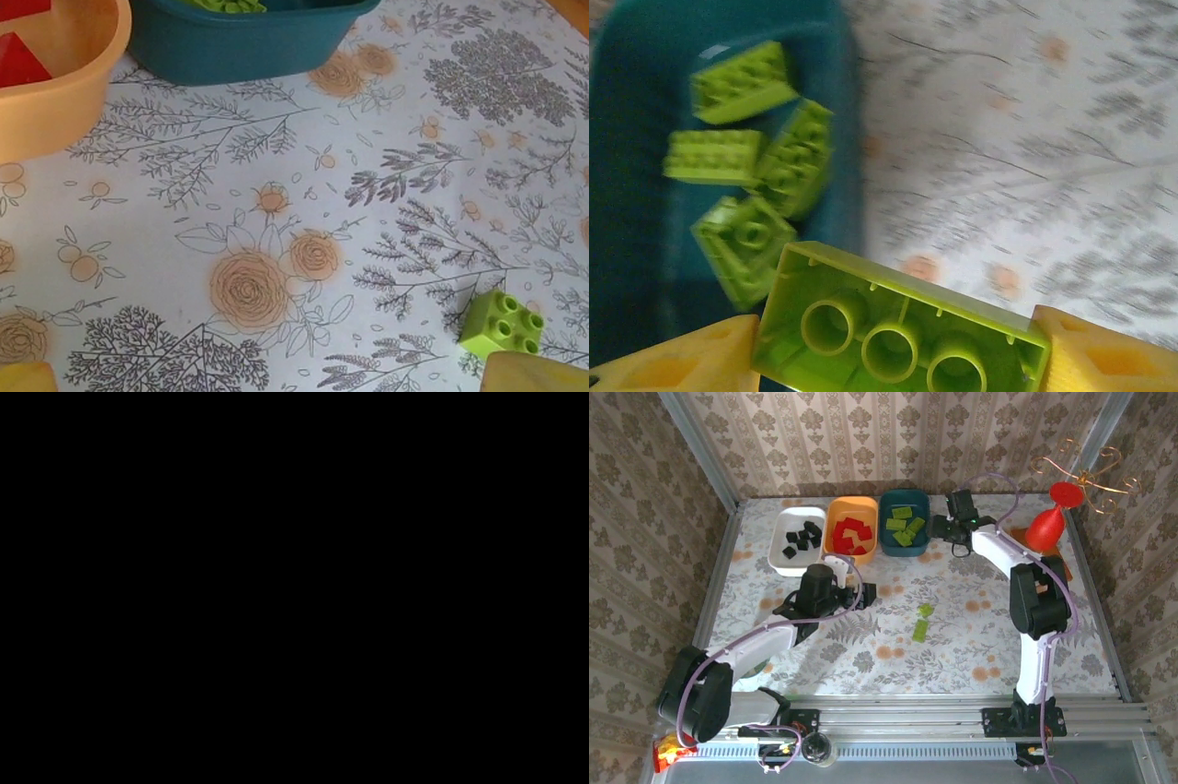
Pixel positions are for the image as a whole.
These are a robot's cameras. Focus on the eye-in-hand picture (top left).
Query: What's the along-axis gap between the gripper tips and the small lime cube at column 502, row 323? I need it in metres. Number only.
Result: 0.128
Query: Find the left/right offset of the small lime cube at column 502, row 323 relative to the tips of the gripper. I need it in metres. Number only. Count right as positive.
Result: 0.121
